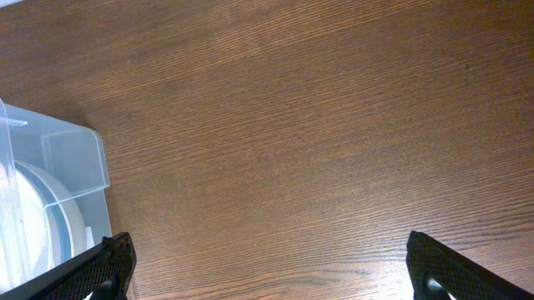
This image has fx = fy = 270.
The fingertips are 8.4 inches off the table.
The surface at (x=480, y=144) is 0.0 inches above the table.
